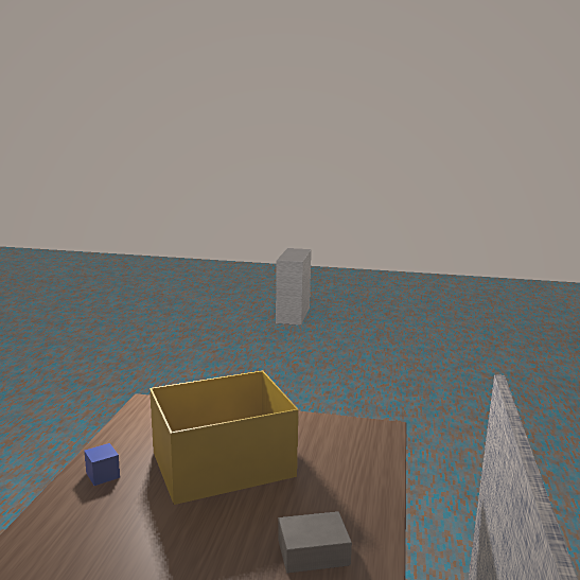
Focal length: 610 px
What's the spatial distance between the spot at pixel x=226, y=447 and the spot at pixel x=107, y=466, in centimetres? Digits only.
22.4

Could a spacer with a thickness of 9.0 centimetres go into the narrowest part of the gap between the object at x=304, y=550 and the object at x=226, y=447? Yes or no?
yes

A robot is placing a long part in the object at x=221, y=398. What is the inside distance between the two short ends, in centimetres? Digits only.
22.2

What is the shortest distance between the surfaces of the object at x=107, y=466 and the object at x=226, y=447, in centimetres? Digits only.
7.2

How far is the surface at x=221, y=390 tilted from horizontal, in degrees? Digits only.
90

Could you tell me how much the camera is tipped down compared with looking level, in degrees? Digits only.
17

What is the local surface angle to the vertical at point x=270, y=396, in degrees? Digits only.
0

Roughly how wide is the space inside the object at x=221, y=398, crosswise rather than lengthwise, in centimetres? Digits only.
17.2

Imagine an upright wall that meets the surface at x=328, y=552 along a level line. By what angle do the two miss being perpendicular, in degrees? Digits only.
90

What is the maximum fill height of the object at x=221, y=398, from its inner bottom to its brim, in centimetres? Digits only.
13.4

